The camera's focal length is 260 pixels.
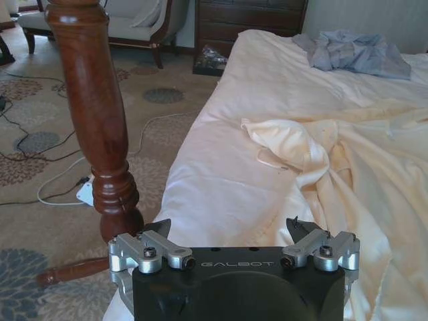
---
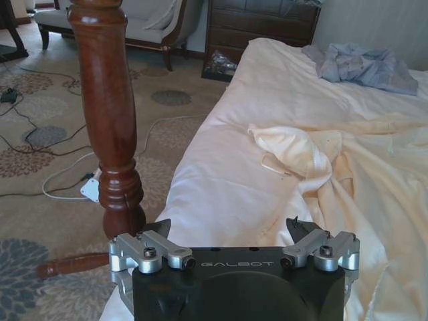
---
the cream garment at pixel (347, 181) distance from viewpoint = 17.2 in
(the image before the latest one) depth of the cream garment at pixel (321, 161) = 16.0 in
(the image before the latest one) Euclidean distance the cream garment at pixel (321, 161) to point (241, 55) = 32.4 in
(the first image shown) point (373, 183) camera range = 15.7 in
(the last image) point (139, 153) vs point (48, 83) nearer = point (139, 153)
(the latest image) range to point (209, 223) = 13.6 in
